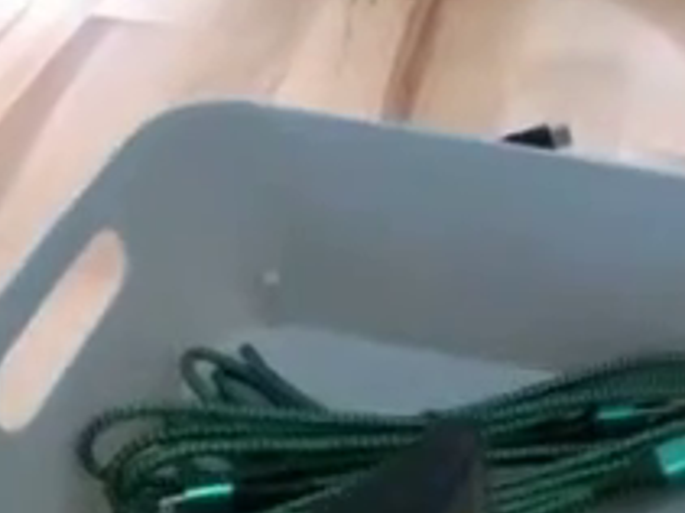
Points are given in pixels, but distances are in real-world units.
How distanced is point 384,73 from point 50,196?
0.141m

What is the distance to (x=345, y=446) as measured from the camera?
0.268 m

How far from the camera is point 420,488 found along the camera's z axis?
0.284 ft

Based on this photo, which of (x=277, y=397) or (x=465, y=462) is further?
(x=277, y=397)

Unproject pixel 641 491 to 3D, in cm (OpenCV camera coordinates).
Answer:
(8.0, 6.3, 27.1)

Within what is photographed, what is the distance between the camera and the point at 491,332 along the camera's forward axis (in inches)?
12.23

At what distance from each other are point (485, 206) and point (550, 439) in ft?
0.215

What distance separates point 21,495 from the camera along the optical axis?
0.834 ft

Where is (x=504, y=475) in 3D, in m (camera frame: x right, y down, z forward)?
(0.041, 0.056, 0.264)

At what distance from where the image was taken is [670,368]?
283mm

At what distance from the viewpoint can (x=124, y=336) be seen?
11.42 inches

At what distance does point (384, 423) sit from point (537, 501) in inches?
1.72

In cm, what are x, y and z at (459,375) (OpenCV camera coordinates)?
(3.6, 3.6, 31.6)

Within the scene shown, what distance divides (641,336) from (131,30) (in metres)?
0.285

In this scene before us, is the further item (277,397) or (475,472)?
(277,397)

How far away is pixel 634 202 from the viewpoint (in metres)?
0.269

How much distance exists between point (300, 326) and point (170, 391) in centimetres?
4.6

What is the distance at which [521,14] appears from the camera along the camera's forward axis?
486 millimetres

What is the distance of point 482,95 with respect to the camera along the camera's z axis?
0.441 meters
